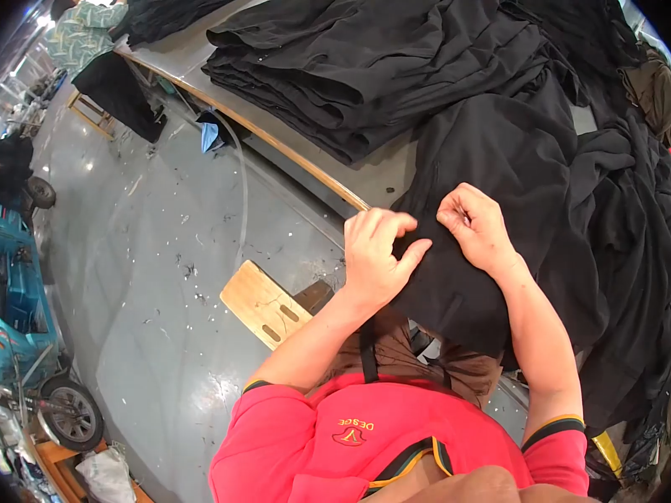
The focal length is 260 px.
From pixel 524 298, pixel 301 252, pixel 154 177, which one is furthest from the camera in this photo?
pixel 154 177

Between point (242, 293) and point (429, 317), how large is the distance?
460 mm

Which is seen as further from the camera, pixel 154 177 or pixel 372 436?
pixel 154 177

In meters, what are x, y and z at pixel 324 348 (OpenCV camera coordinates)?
(-0.013, 0.117, 0.294)

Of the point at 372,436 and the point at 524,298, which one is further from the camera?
the point at 524,298

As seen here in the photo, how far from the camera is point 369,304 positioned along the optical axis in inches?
11.08

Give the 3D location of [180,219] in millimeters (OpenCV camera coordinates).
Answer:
(-843, -183, 1209)

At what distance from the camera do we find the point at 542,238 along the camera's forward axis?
0.265 metres

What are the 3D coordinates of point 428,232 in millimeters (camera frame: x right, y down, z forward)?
(110, -24, 293)

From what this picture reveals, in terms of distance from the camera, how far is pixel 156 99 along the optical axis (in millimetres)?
1325

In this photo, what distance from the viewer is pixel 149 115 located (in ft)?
4.045

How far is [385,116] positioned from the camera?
0.919ft

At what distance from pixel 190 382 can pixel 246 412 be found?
1189 millimetres

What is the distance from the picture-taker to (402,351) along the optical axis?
48.1 centimetres

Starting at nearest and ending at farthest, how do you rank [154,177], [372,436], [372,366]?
[372,436] < [372,366] < [154,177]

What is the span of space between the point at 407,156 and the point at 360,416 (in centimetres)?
32.6

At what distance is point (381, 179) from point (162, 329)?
139.2 cm

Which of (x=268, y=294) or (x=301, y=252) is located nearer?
(x=268, y=294)

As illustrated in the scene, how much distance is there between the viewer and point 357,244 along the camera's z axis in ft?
0.892

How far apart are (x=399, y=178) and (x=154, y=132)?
1799 millimetres

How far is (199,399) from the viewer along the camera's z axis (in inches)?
41.15

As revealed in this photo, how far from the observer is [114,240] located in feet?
3.934

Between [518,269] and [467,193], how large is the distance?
106 millimetres
